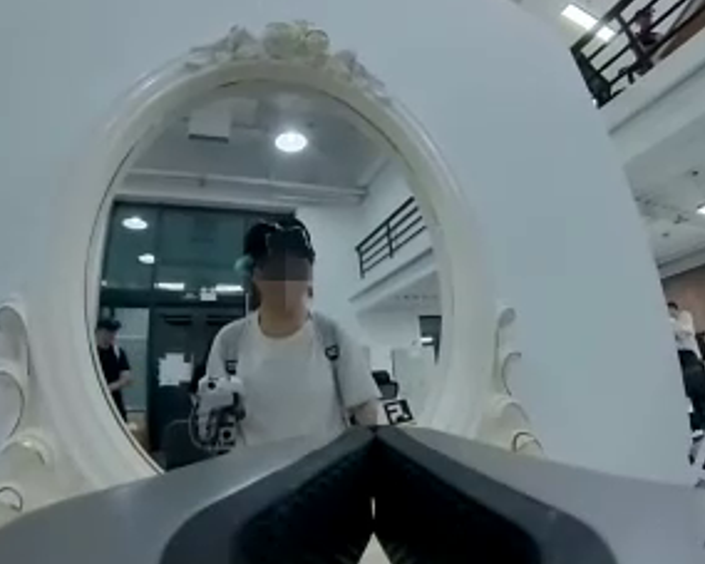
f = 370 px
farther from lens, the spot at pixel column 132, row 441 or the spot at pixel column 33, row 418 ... The spot at pixel column 132, row 441.
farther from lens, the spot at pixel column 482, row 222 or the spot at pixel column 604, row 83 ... The spot at pixel column 604, row 83.
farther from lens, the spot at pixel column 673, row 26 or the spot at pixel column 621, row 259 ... The spot at pixel column 673, row 26.
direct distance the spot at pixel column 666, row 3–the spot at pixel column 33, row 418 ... 173 inches.
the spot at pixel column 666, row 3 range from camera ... 84 inches.
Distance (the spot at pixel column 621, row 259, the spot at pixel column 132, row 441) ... 36 inches.
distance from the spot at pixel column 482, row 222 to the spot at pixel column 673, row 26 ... 132 inches.
